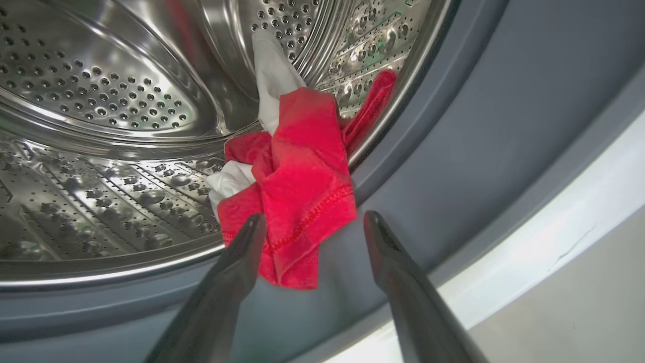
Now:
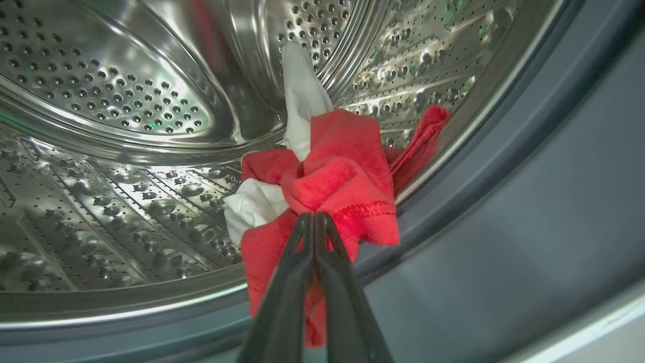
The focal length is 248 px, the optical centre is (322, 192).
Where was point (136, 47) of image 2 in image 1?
[119, 47]
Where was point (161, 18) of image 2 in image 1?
[138, 17]
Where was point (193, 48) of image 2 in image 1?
[172, 45]
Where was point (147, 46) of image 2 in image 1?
[128, 45]
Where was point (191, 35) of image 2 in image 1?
[168, 32]
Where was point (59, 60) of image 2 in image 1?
[44, 64]
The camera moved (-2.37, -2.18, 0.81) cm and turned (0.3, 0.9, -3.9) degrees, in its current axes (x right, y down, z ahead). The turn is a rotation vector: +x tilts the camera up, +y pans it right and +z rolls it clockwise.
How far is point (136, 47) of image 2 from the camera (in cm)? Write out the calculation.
Same point in image 1: (119, 47)
Lens distortion: too large to triangulate
Depth ≈ 25.8 cm
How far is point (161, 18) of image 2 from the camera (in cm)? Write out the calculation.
Same point in image 1: (138, 17)
Lens distortion: too large to triangulate
Depth ≈ 24.8 cm
